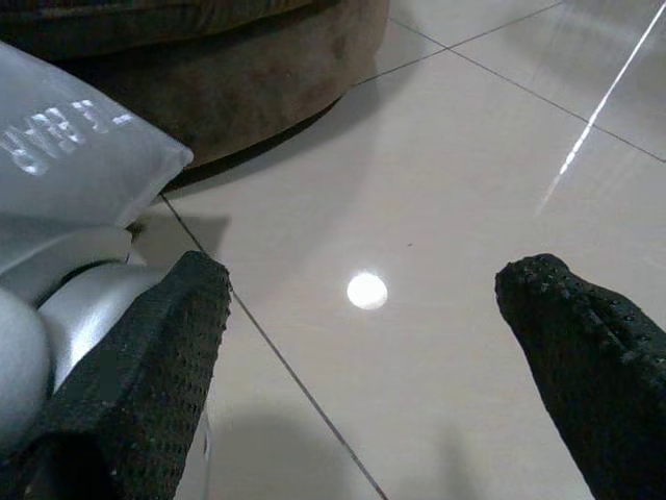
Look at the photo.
[request] Depth comparison between pixel (372, 120) and pixel (180, 427): which is farther?
[reply] pixel (372, 120)
[request] the camera and pixel (122, 327) less than 9.3cm apart?
[reply] yes
[request] Given pixel (255, 227) and pixel (179, 317), return the one closer to the camera.
[reply] pixel (179, 317)
[request] please estimate depth for pixel (327, 178)
Give it in cm. Number only.
[reply] 57.1
[request] Estimate how far pixel (179, 317) lies from pixel (274, 277) in the physical scene. Give it in cm. Number only.
[reply] 39.2
